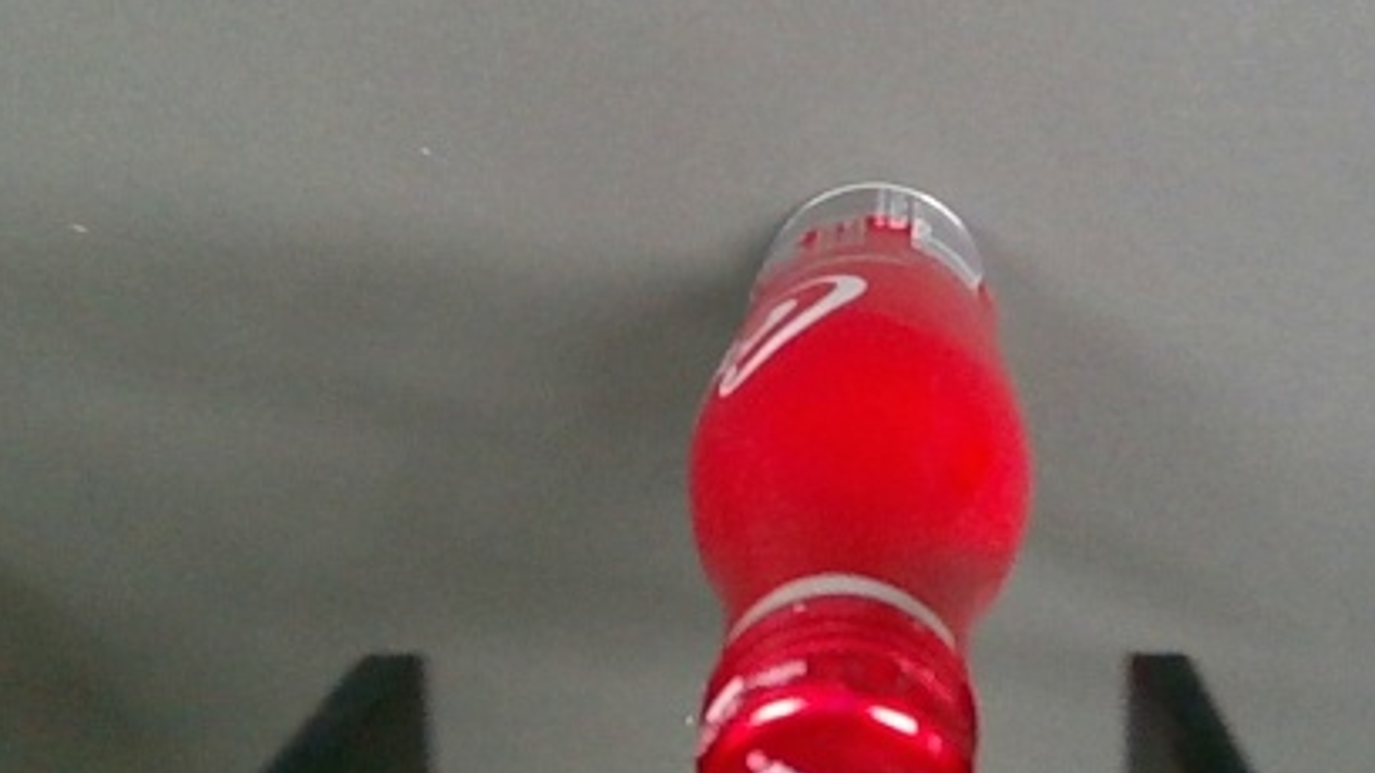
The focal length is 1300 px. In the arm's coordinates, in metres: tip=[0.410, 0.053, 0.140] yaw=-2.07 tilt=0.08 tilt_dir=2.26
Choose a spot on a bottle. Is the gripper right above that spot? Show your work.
Bottle: at (862, 452)
Going straight down, the gripper lands at: (762, 687)
Offset right in the picture ≈ 0.012 m
Offset up in the picture ≈ 0.024 m
Picture right, in the arm's axes = (cos(yaw), sin(yaw)) = (cos(-2.07), sin(-2.07)) = (-0.479, -0.878)
Picture up, in the arm's axes = (-sin(yaw), cos(yaw)) = (0.878, -0.479)
Move = offset right × picture right + offset up × picture up = 0.012 × (-0.479, -0.878) + 0.024 × (0.878, -0.479) = (0.015, -0.022) m
New position = tip + move = (0.410, 0.053) + (0.015, -0.022) = (0.425, 0.031) m
Distance to move = √(0.015² + (-0.022)²) = 0.027 m
Lined up (within 0.02 m)? 0.027 ≥ 0.02, so no
